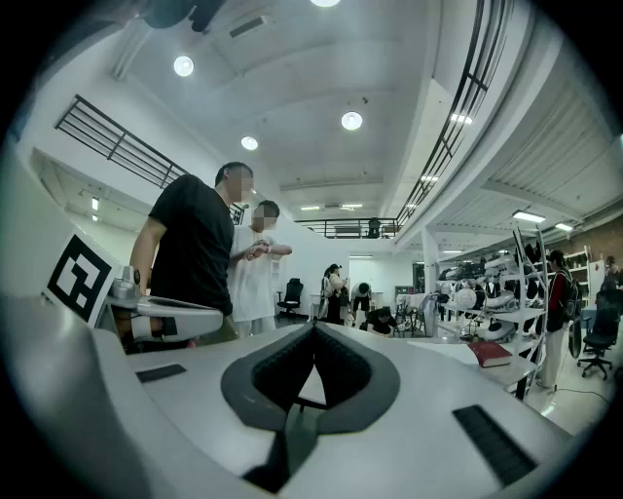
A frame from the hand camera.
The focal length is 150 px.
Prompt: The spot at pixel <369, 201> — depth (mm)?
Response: Roughly 8315mm

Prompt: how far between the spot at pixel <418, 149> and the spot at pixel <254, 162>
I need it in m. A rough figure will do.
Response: Roughly 6.13m

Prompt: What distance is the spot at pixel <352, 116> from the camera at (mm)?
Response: Roughly 2794mm

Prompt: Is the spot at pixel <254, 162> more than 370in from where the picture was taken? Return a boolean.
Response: False

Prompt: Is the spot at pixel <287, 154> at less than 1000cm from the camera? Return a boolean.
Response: True

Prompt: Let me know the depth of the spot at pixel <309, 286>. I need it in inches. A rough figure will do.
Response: Roughly 162in

